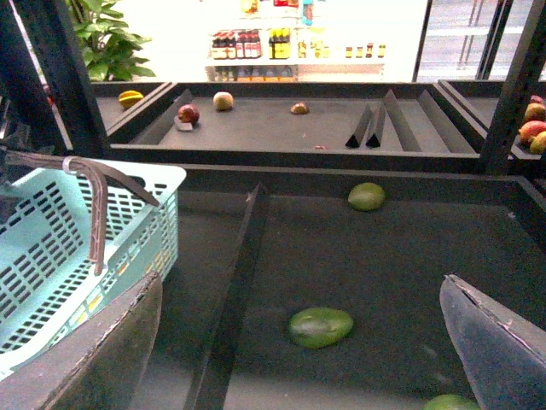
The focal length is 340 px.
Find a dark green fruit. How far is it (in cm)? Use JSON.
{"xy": [322, 326], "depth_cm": 51.4}
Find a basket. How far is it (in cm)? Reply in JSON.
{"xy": [51, 257], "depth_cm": 64.3}
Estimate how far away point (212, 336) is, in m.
0.47
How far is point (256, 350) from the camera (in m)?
0.53
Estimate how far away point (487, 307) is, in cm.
8.2
